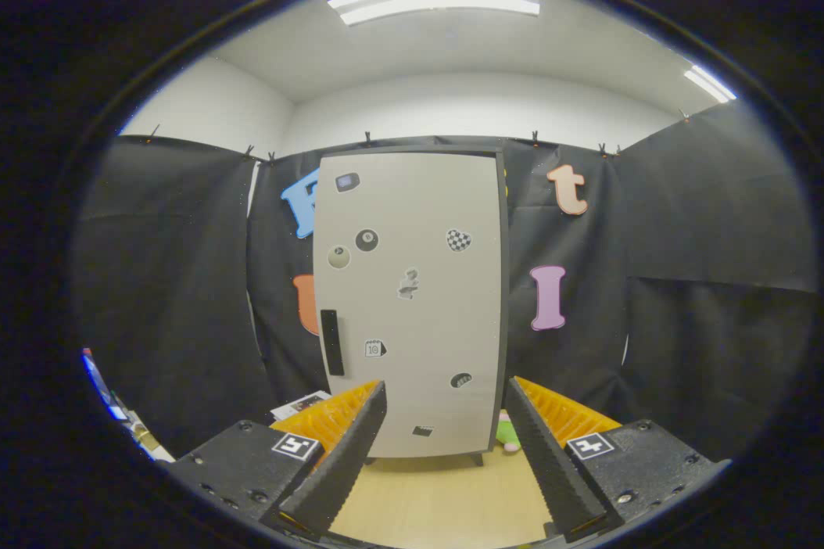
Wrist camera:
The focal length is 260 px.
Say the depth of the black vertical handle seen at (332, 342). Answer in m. 0.474
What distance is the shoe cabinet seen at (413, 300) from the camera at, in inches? 19.2
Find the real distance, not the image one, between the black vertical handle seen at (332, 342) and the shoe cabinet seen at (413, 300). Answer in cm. 19.3
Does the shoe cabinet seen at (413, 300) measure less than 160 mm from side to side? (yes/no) No.
